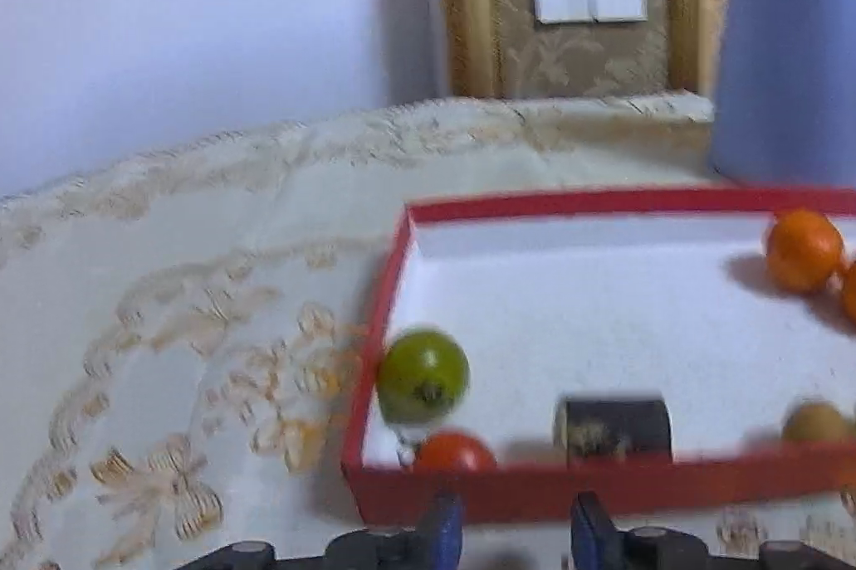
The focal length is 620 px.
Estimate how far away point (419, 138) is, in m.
0.513
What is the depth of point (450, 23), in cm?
75.9
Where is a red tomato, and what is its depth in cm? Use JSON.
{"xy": [454, 454], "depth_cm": 19.0}
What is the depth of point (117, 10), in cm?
65.4
